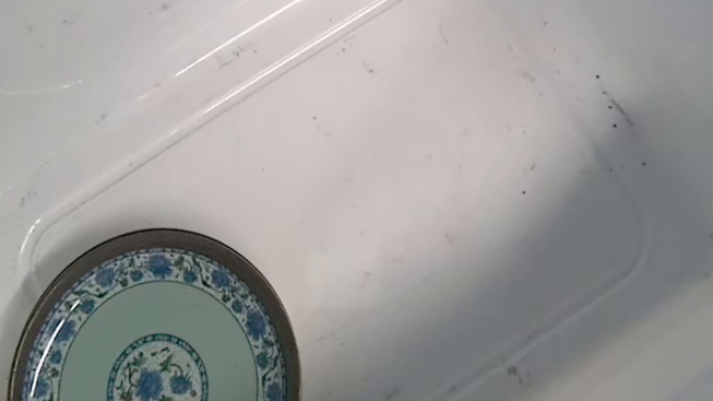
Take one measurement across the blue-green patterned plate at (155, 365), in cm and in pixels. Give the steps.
Actual size ≈ 14.8 cm
Edge pixels: (9, 396), (297, 396)
Size in pixels = 297 − 9 = 288 px
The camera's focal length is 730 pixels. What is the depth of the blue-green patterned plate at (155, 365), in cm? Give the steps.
Depth = focal length × actual size / size in pixels = 730 × 14.8 / 288 = 37.5 cm
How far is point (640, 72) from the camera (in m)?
0.391
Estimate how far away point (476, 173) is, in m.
0.406
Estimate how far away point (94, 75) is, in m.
0.400
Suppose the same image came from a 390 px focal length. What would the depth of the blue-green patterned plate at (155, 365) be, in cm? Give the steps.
Depth = focal length × actual size / size in pixels = 390 × 14.8 / 288 = 20.0 cm
